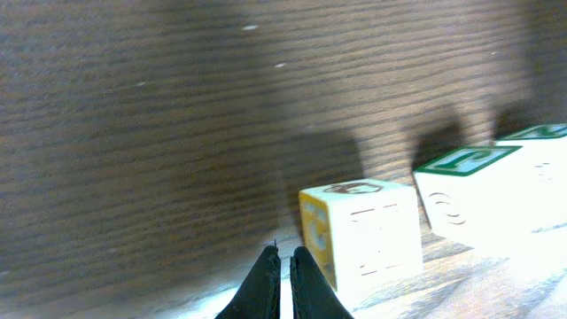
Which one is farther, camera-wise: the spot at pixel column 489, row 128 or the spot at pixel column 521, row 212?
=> spot at pixel column 489, row 128
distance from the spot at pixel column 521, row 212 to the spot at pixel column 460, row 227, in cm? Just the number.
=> 2.3
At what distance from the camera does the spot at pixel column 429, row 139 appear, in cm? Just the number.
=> 13.0
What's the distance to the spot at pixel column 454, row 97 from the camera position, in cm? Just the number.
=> 13.3
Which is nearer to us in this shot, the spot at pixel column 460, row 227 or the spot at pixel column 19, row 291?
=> spot at pixel column 19, row 291
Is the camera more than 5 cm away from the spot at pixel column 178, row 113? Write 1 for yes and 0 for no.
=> 1
